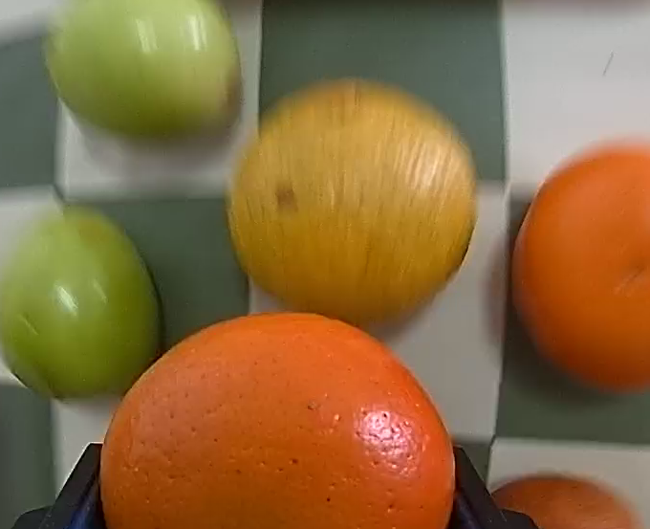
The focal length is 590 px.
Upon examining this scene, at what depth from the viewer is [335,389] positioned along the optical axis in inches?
3.45

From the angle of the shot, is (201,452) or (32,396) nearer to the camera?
(201,452)

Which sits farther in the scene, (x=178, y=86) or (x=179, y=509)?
(x=178, y=86)

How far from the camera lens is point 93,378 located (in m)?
0.161

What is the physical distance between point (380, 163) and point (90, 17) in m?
0.093

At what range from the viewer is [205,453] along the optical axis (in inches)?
3.27

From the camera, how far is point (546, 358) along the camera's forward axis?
0.525ft

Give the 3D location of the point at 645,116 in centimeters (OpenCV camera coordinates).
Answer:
(9.6, -4.5, 15.3)

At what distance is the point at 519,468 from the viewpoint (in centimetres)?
16.0

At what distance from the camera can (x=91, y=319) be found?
157 mm

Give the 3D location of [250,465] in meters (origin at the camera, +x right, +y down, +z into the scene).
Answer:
(-0.011, 0.029, 0.082)

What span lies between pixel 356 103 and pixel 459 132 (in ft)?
0.137

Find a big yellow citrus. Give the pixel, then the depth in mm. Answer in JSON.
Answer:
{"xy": [352, 199], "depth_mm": 134}

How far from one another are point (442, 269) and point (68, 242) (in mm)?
106

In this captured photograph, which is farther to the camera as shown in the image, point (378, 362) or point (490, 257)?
point (490, 257)

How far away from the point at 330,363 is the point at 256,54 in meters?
0.128

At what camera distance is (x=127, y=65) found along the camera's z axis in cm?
15.3

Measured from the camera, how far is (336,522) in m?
0.079
